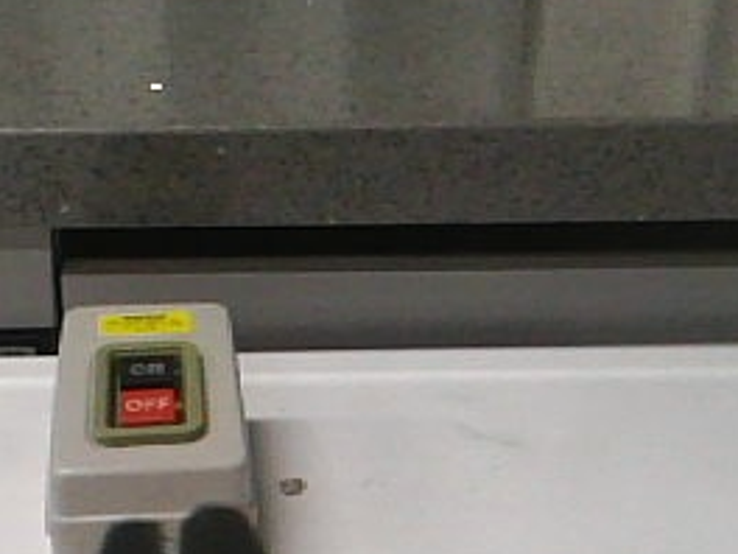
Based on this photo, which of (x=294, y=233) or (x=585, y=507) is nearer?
(x=585, y=507)

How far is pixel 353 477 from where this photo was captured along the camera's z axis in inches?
18.34

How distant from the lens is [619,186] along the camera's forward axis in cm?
51.7

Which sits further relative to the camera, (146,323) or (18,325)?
(18,325)

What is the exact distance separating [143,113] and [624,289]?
199 millimetres

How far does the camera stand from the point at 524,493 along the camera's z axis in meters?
0.464

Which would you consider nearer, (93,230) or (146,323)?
(146,323)

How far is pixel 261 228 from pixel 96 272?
6.6cm

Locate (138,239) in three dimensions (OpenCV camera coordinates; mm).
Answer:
(-89, -14, 525)

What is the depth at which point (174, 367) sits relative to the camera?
41.9cm

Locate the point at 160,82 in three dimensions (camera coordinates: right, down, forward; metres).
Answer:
(-0.082, -0.077, 0.537)

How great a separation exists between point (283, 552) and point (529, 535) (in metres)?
0.077

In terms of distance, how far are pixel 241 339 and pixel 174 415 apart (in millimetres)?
154

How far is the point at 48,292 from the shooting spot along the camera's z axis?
1.721 feet

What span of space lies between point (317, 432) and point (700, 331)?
0.169 m

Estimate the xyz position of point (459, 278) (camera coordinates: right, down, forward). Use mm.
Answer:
(35, 0, 545)

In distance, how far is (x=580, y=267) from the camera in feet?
1.799

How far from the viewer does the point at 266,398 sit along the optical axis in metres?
0.508

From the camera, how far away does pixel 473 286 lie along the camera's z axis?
548 mm

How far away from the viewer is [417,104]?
0.520 meters

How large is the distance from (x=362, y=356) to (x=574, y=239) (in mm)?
92
